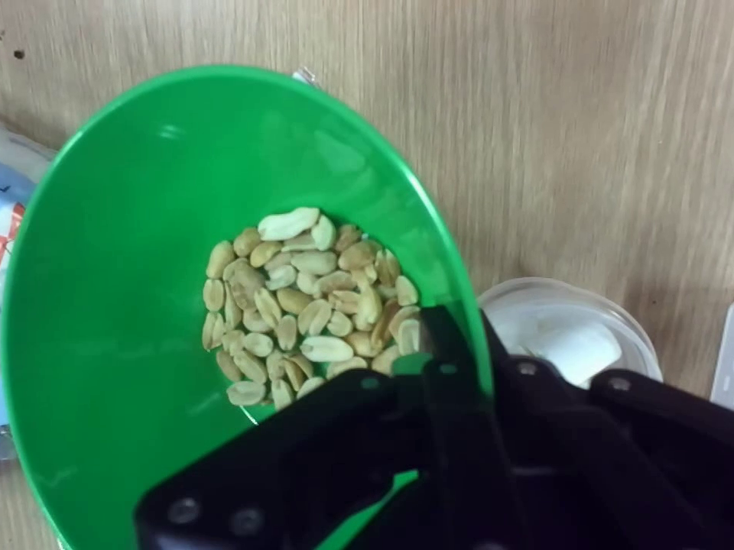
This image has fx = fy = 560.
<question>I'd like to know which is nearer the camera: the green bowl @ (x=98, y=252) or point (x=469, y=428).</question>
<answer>That's point (x=469, y=428).</answer>
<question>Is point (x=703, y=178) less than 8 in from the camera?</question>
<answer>No</answer>
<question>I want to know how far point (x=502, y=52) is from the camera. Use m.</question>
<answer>Approximately 0.273 m.</answer>
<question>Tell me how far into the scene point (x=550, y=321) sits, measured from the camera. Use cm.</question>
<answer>Close to 25.4 cm.</answer>
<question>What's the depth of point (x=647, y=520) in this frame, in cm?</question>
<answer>Estimated at 7.4 cm.</answer>
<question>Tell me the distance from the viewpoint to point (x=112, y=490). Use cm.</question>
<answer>The depth is 20.0 cm.</answer>
